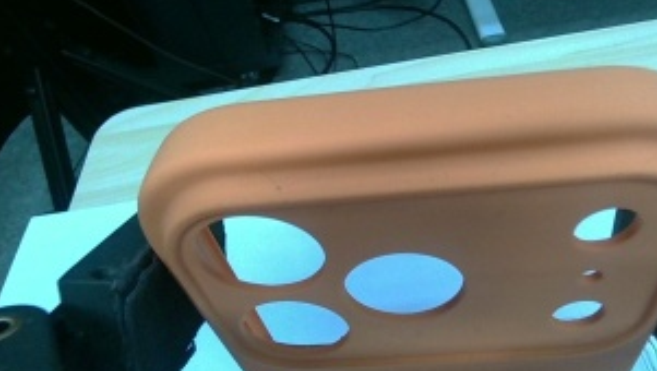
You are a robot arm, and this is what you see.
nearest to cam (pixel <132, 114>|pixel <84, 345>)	Pixel <84, 345>
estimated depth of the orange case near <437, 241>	55 mm
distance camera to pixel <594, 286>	61 mm
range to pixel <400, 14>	1413 mm
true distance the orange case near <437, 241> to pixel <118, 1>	1253 mm
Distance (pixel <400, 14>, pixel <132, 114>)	1218 mm
